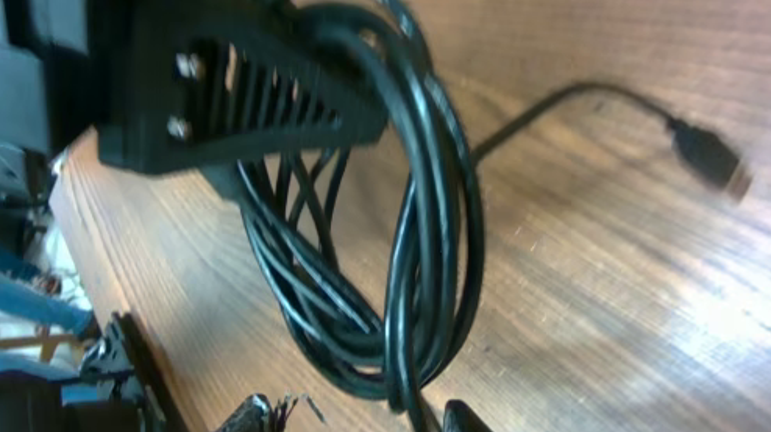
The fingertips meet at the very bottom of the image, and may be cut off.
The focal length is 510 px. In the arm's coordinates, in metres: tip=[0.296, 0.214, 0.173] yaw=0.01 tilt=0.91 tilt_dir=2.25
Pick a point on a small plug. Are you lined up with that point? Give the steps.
Small plug: at (712, 159)
Going straight down, the gripper lands at: (617, 388)
Gap right in the image ≈ 0.050 m
Gap up in the image ≈ 0.100 m
Image right, in the arm's axes = (cos(yaw), sin(yaw)) = (cos(0.01), sin(0.01)) = (1.000, 0.010)
Image up, in the arm's axes = (-sin(yaw), cos(yaw)) = (-0.010, 1.000)
Move = gap right × image right + gap up × image up = 0.050 × (1.000, 0.010) + 0.100 × (-0.010, 1.000) = (0.049, 0.101) m
Target = tip + move = (0.296, 0.214) + (0.049, 0.101) = (0.345, 0.315) m
Length of the move = √(0.049² + 0.101²) = 0.112 m
Lined up (within 0.02 m)? 0.112 ≥ 0.02, so no
